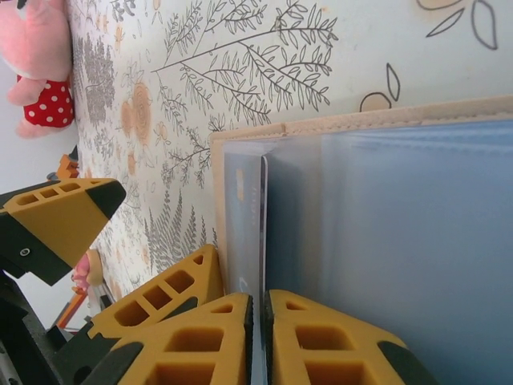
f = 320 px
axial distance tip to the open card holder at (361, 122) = 1.6 cm
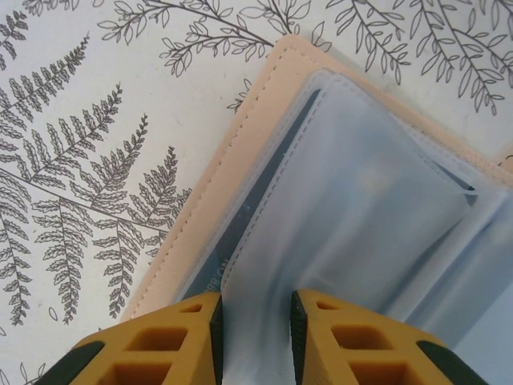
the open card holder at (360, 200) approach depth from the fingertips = 0.9 cm
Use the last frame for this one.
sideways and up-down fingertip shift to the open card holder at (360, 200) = 2.8 cm to the right and 3.1 cm up
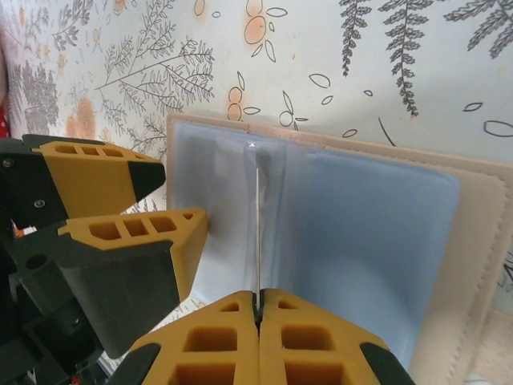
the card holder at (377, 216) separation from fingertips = 5.2 cm
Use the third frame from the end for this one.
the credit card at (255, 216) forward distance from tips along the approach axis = 3.6 cm
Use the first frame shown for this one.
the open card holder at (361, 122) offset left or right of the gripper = 2.8 cm to the right
